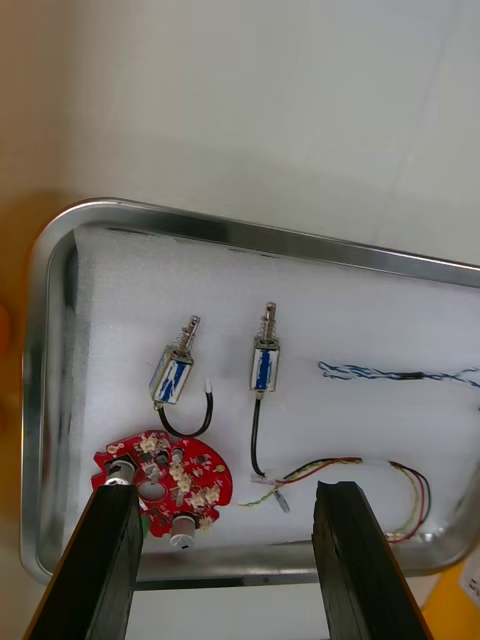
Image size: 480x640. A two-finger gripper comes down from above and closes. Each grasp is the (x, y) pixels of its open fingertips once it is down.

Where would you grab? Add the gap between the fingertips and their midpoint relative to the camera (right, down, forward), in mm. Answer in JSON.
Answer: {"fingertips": [[144, 350], [205, 371]], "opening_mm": 39, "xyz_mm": [-32, 30, 231]}

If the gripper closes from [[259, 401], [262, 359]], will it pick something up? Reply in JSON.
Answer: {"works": false, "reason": "finger_hits_object"}

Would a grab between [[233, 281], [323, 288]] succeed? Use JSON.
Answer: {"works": false, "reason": "misses"}

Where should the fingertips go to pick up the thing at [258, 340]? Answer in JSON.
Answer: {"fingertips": [[233, 354], [294, 354]]}

